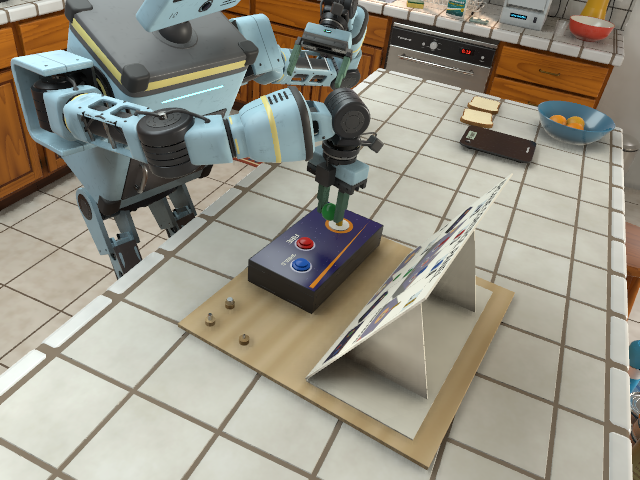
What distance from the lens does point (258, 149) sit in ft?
3.025

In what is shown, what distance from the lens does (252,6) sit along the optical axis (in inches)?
136.87

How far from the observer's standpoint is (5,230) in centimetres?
262.3

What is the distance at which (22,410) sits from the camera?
81.4 centimetres

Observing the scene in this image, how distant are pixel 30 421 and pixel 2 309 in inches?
65.03

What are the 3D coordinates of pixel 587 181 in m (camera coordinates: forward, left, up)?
(1.613, -0.779, 0.170)

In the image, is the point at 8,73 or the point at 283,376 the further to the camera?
the point at 8,73

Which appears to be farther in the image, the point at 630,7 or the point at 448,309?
the point at 630,7

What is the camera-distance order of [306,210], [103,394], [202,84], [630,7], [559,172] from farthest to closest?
[630,7] → [559,172] → [306,210] → [202,84] → [103,394]

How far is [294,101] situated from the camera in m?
0.906

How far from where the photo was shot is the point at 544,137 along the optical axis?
6.042 feet

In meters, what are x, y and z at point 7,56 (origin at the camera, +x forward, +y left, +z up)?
(2.403, 1.356, 0.796)

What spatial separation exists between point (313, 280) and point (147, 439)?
0.389 metres

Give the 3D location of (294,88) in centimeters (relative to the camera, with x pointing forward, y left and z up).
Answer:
(93.7, 4.3, 25.6)

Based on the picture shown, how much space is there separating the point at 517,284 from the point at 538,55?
2.175 meters

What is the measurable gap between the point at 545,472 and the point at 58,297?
2.055 m

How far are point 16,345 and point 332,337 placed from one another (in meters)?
1.610

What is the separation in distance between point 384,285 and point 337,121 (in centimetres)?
33.7

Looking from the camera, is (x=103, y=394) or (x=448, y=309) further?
(x=448, y=309)

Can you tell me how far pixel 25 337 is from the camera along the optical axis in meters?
2.113

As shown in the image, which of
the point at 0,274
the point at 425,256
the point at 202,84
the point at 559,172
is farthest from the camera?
the point at 0,274

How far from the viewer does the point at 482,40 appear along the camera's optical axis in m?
3.047

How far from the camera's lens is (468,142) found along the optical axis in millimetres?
1700
